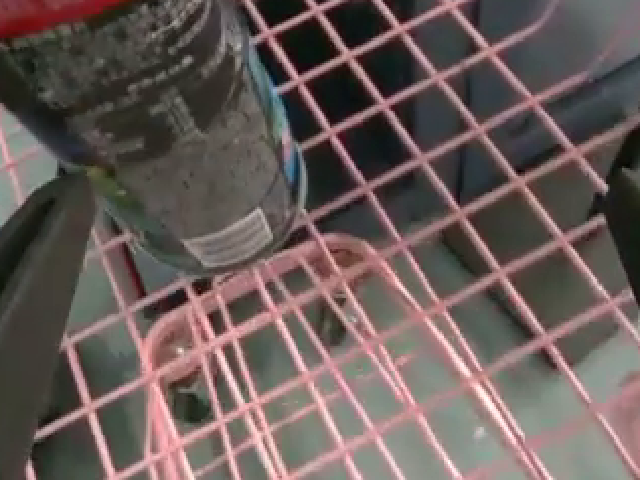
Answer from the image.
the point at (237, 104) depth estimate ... 141 mm.
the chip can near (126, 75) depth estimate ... 106 mm.
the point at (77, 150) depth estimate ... 126 mm.
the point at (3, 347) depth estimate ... 82 mm.
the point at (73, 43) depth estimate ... 95 mm.
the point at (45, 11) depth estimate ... 87 mm.
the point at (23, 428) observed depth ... 89 mm.
